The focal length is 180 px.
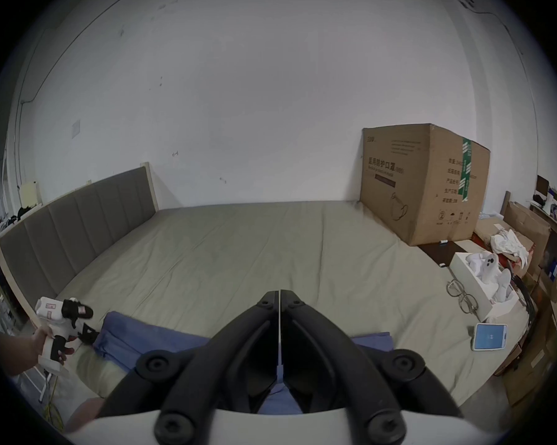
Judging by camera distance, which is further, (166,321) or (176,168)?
(176,168)

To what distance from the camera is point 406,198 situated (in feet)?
2.04

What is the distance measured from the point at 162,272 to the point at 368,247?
759 millimetres

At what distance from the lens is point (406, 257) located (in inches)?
21.13

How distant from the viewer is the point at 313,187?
44.09 inches

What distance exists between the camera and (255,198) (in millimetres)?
1155

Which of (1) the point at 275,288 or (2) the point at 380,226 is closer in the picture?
(1) the point at 275,288

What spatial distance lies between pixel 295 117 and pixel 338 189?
0.54 meters

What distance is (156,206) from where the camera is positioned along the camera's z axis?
114.9cm

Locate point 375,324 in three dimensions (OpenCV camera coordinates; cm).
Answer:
(22.5, 23.9, 32.6)

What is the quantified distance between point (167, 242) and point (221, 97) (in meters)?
0.90

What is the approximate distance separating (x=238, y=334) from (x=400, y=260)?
64.9cm

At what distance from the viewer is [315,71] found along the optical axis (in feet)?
2.62

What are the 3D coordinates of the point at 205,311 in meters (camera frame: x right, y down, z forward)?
(-0.183, 0.225, 0.382)

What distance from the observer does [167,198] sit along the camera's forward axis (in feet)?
3.77

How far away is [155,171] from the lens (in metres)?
1.06

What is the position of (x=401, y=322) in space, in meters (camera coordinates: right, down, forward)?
(0.298, 0.244, 0.311)

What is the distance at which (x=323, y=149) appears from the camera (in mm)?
1017

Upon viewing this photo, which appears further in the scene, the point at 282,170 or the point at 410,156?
the point at 282,170

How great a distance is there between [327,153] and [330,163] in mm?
64

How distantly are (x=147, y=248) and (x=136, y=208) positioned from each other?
0.47m

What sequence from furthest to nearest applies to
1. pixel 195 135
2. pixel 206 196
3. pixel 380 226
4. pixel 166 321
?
pixel 206 196 → pixel 195 135 → pixel 380 226 → pixel 166 321

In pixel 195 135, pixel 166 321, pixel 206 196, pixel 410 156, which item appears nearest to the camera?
pixel 166 321
